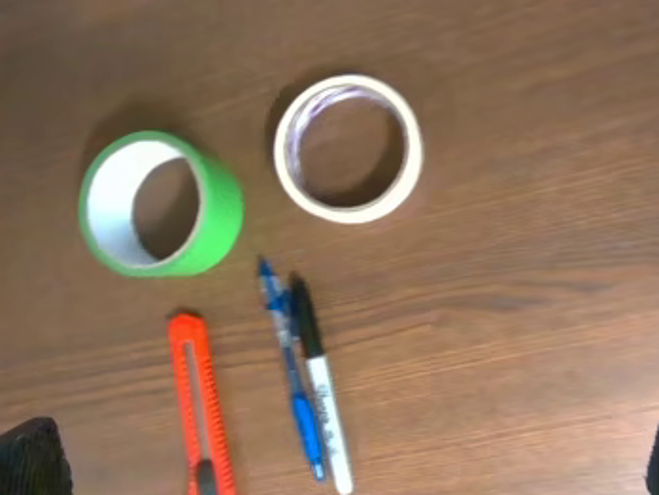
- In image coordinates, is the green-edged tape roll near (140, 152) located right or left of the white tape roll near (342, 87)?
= left
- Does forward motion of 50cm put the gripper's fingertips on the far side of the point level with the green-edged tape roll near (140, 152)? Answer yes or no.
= yes
